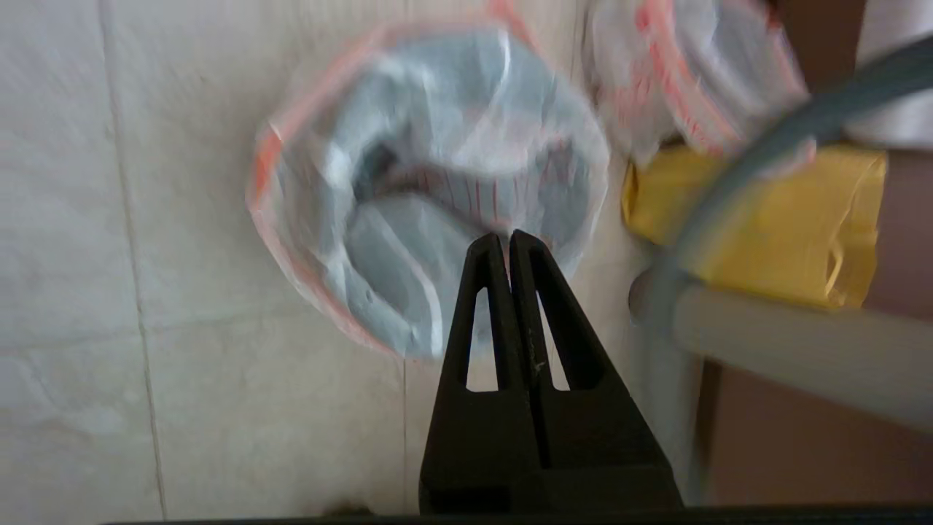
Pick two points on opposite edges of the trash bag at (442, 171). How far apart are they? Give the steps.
Actual size ≈ 25.8 cm
Endpoints: (285, 272), (573, 88)
Apparent size = √((573 - 285)² + (272 - 88)²) = 342 px
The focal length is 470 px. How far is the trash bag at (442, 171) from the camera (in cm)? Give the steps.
Depth = focal length × actual size / apparent size = 470 × 25.8 / 342 = 35.5 cm
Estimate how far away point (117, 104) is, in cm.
44.6
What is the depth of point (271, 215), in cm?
29.4
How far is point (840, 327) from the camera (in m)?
0.69
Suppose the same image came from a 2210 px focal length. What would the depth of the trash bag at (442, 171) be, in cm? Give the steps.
Depth = focal length × actual size / apparent size = 2210 × 25.8 / 342 = 166.7 cm
